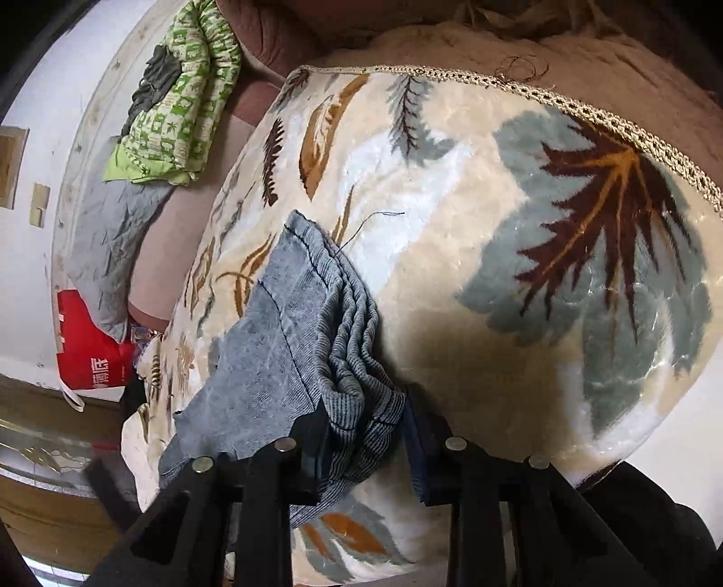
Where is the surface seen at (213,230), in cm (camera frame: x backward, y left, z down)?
(-46.7, 30.0, -17.3)

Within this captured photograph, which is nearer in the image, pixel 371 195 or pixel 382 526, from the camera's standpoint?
pixel 382 526

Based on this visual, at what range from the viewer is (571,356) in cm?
8.2

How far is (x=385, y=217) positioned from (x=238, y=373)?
0.183 meters

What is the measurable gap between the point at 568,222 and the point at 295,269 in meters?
0.165

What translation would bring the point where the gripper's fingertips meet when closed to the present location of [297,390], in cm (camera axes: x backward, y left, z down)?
(-3.8, 4.4, 0.9)

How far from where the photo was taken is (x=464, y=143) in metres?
0.124

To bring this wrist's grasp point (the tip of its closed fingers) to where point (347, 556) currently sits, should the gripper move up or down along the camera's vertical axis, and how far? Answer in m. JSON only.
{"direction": "down", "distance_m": 0.123}

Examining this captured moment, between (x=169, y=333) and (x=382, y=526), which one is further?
(x=169, y=333)

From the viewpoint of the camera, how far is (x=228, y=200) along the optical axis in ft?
1.408

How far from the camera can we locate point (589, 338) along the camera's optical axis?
78 mm

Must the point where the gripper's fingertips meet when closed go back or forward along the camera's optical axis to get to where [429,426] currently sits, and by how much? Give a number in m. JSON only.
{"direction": "back", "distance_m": 0.041}

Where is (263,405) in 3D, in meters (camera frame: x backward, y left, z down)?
(-0.197, 0.079, 0.067)

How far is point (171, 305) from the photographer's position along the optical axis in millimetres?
678

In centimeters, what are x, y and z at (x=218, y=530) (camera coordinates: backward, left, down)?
(-4.8, 3.8, 5.4)

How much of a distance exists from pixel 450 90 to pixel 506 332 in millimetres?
163

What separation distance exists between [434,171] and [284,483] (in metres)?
0.157

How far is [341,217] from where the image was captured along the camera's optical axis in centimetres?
18.4

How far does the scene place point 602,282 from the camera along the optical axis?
0.077 meters

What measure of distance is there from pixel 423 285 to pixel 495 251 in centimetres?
3.7

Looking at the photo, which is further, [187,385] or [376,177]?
[187,385]

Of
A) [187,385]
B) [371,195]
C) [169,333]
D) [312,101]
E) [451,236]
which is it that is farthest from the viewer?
[169,333]

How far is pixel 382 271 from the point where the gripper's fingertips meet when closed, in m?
0.064

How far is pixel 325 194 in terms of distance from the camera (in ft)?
0.687

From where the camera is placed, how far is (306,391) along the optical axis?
0.526ft

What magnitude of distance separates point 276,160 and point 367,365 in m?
0.322

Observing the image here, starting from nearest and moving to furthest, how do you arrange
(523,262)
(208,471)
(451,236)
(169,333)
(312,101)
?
(208,471), (523,262), (451,236), (312,101), (169,333)
